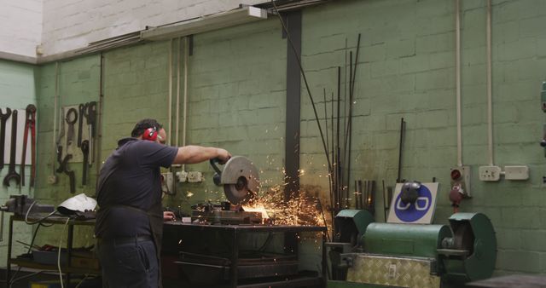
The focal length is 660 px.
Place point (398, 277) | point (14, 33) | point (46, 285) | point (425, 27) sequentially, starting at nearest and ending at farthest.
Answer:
point (398, 277) < point (425, 27) < point (46, 285) < point (14, 33)

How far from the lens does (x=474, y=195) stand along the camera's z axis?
3877mm

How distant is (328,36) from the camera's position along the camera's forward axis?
185 inches

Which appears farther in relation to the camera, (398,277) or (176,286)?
(176,286)

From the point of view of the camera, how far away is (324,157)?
463 centimetres

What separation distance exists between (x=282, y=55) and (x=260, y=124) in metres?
0.55

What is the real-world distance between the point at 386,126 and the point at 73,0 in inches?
157

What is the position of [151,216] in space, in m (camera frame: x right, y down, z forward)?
(-0.70, 0.42, 3.83)

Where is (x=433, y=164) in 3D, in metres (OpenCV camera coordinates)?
(0.99, 0.13, 4.07)

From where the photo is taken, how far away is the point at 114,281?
12.3 ft

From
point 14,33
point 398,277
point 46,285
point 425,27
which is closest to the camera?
point 398,277

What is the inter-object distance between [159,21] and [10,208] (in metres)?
2.07

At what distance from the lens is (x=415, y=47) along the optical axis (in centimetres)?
422

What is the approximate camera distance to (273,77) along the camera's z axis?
16.4 feet

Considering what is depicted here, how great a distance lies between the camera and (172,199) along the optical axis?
562cm

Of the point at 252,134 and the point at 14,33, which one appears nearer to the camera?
the point at 252,134

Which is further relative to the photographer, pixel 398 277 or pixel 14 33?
pixel 14 33

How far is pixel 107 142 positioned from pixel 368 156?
9.52 feet

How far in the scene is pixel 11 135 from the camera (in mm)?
6703

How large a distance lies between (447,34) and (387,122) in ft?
2.19

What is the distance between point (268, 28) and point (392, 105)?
4.20 feet

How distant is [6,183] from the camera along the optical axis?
664 cm

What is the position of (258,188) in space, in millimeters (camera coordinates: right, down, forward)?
(-98, 313, 4629)
